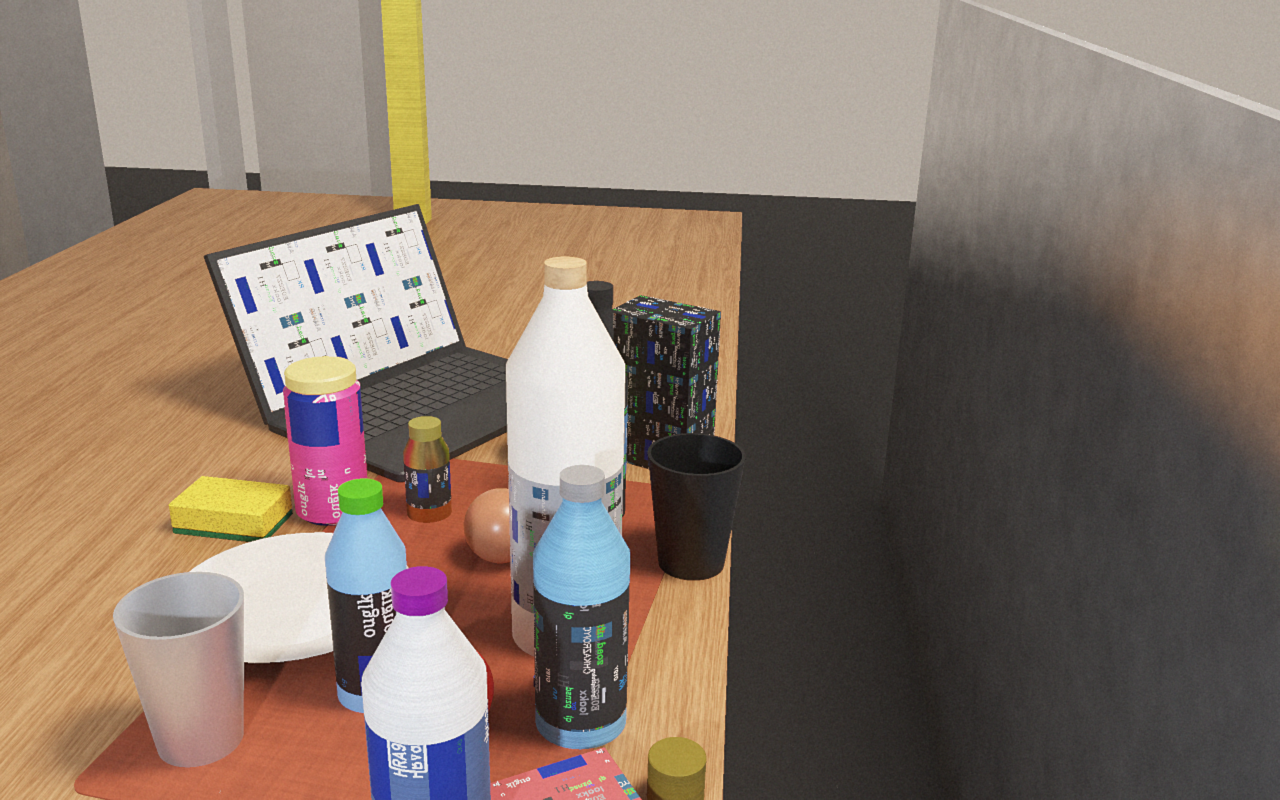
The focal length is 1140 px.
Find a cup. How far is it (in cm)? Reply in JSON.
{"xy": [694, 501], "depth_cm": 96.6}
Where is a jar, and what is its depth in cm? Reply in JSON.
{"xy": [323, 434], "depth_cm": 103.9}
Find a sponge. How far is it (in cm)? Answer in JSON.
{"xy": [231, 509], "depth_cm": 104.4}
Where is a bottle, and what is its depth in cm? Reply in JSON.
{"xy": [360, 583], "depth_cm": 78.7}
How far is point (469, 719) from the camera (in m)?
0.629
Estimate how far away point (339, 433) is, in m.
1.045
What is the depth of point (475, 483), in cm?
117.0
